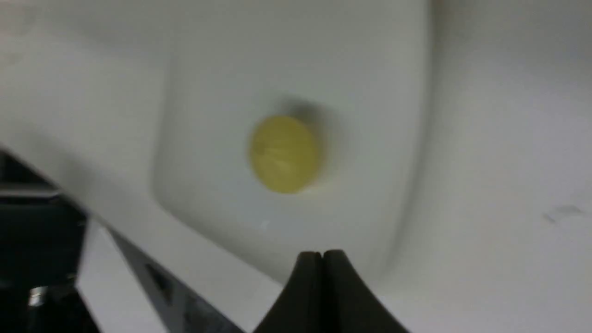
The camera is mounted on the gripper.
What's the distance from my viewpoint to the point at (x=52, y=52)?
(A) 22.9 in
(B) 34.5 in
A
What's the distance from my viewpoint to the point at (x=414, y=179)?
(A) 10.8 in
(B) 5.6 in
A
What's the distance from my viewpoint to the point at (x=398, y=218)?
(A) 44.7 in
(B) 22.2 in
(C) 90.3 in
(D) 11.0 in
D
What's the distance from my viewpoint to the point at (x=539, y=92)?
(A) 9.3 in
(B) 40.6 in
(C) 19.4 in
A
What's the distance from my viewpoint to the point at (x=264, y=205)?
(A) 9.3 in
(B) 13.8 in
B
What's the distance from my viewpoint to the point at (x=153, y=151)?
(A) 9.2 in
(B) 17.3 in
B
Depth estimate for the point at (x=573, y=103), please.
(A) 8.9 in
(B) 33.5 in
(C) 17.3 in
A
